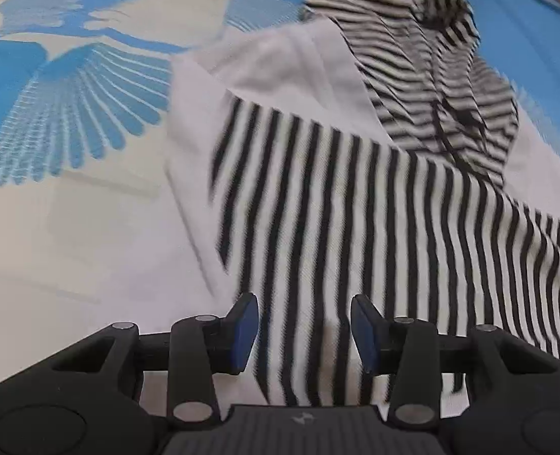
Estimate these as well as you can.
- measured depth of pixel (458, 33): 37.7 centimeters.
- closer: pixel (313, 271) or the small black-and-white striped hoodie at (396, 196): Pixel (313, 271).
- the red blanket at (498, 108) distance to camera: Not in view.
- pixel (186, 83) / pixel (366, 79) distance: 14.5 centimeters.
